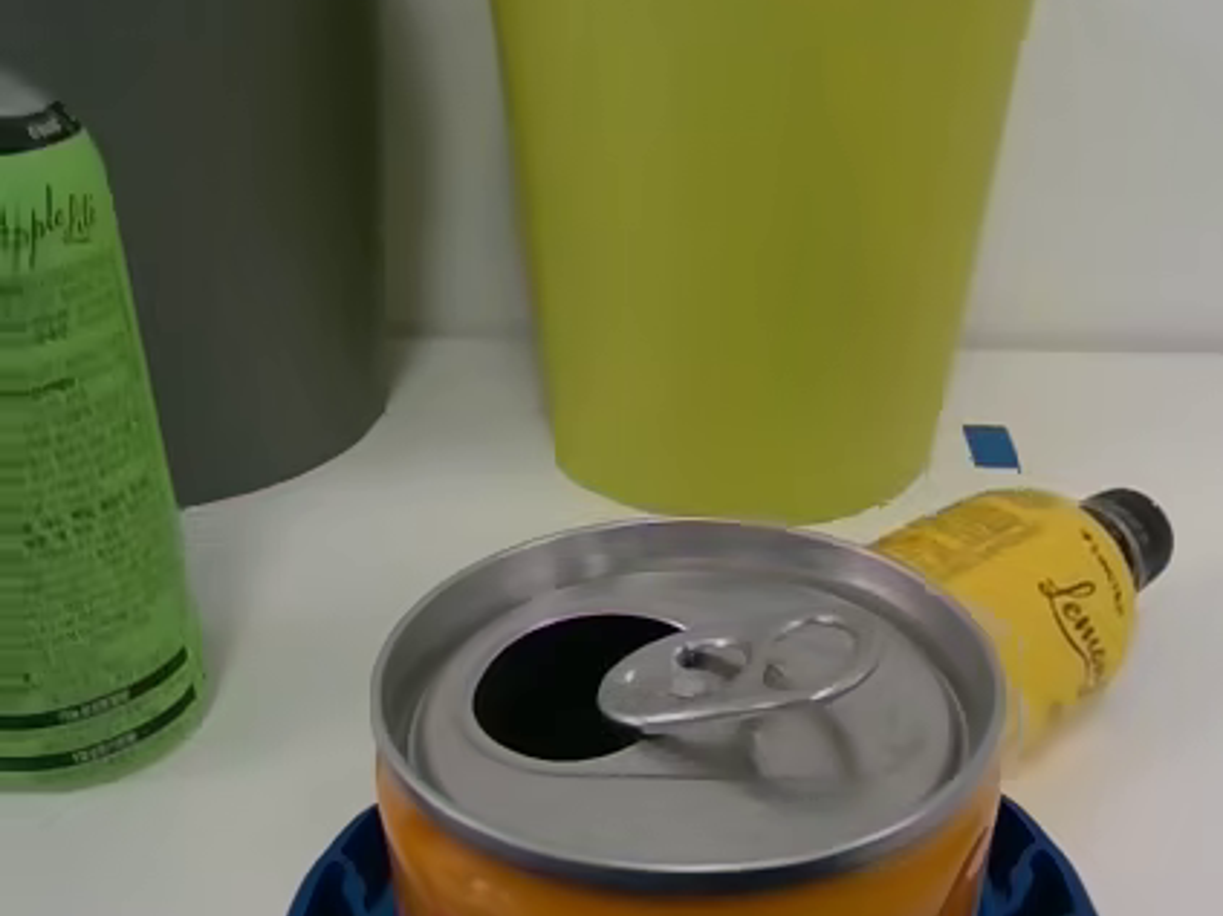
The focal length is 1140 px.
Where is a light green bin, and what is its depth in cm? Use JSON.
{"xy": [753, 143], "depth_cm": 33.4}
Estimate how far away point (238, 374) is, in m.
0.402
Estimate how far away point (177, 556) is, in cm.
29.5
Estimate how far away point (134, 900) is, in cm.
25.9
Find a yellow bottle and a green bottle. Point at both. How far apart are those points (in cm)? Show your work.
Yellow bottle: at (1062, 599), depth: about 28.0 cm
Green bottle: at (99, 631), depth: about 27.3 cm
Difference across the image: about 23.5 cm
Depth difference = 28.0 - 27.3 = 0.7 cm
Distance = sqrt(difference across the image^2 + depth difference^2) = sqrt(23.5^2 + 0.7^2) = 23.5 cm
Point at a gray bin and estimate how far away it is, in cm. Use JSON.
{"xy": [218, 21], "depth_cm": 34.6}
